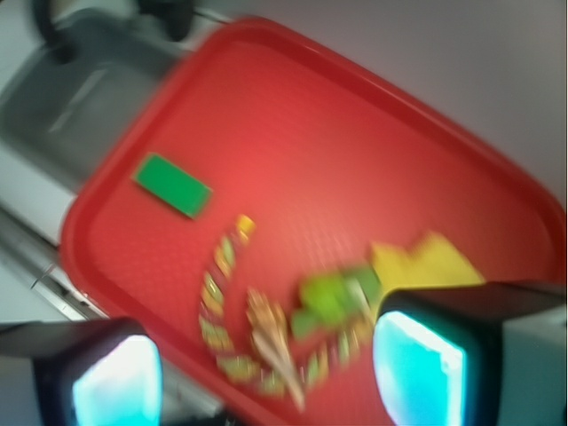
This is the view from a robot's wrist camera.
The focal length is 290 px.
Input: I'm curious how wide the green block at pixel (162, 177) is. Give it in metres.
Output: 0.029 m
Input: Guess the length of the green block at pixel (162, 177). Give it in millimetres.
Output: 64 mm
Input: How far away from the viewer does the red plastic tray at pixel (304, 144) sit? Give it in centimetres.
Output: 26.6 cm
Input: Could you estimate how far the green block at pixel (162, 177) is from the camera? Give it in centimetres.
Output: 24.4 cm
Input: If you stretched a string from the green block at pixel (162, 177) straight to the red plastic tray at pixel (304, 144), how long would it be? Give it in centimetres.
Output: 12.8 cm
